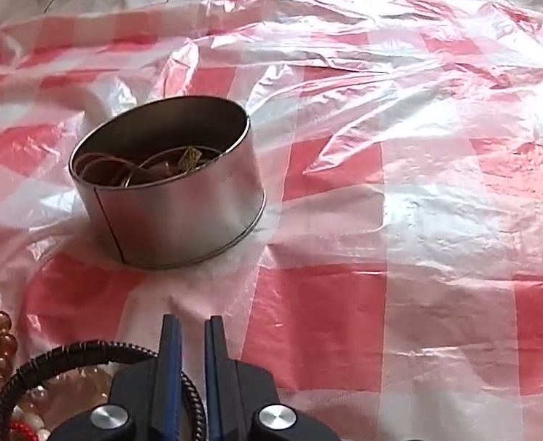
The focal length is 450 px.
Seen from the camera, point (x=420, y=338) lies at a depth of 16.3 cm.
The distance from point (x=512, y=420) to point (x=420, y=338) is 5.0 cm.
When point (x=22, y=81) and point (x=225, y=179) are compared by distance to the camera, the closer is point (x=225, y=179).
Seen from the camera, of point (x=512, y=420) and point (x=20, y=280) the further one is point (x=20, y=280).
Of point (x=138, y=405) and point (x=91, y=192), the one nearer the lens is point (x=138, y=405).
